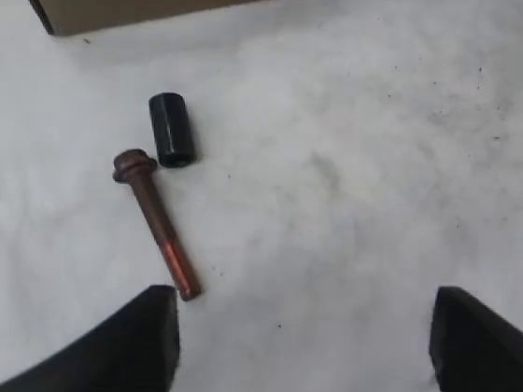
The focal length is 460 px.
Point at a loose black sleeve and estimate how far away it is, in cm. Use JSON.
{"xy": [170, 131], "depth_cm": 21.6}
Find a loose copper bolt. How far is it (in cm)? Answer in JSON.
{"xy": [157, 226], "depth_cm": 20.5}
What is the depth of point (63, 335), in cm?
19.0
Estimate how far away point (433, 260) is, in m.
0.225
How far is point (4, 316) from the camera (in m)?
0.190
